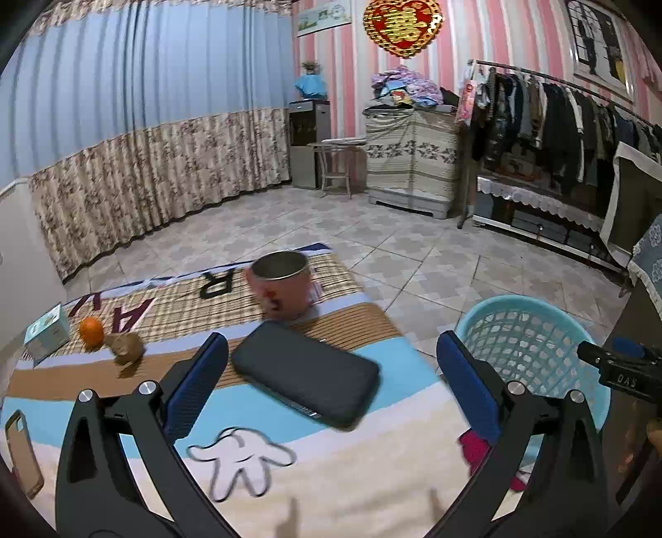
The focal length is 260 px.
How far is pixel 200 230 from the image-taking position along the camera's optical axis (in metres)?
1.922

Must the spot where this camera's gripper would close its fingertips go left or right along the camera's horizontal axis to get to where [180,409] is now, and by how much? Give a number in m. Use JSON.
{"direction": "left", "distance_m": 0.047}

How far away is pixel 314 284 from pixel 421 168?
1801mm

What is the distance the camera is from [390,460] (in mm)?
166

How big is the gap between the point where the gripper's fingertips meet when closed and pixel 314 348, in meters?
0.149

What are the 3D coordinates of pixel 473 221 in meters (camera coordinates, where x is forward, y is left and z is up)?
(1.926, -1.220, 0.363)

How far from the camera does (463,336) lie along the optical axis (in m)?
0.259

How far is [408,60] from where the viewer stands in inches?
70.82

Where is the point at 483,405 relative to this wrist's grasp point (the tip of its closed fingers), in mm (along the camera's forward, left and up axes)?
(-69, -49, -10)

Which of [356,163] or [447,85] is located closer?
[447,85]

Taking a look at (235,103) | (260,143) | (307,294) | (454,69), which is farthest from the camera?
(260,143)

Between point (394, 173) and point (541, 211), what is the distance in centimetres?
126.6

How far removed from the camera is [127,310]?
33.7 centimetres

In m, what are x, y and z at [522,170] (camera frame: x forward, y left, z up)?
(1.651, -1.670, 0.808)

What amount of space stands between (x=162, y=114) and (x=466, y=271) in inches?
105.20

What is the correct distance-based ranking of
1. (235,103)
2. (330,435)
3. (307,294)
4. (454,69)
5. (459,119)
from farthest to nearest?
1. (235,103)
2. (454,69)
3. (459,119)
4. (307,294)
5. (330,435)

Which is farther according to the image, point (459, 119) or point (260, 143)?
point (260, 143)

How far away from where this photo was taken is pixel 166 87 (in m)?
1.529

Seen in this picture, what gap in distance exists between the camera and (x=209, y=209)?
95.42 inches

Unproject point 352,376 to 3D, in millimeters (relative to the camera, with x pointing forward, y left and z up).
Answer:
(234, -21, -111)

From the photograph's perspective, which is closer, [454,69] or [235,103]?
[454,69]

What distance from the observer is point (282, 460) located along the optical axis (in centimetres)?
17.0

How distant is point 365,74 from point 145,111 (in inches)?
85.59

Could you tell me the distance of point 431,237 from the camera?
1.660m

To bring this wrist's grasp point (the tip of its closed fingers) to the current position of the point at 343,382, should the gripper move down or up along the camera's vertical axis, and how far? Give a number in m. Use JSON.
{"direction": "down", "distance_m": 0.080}

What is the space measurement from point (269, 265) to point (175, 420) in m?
0.296

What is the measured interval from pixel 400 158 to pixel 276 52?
2.050m
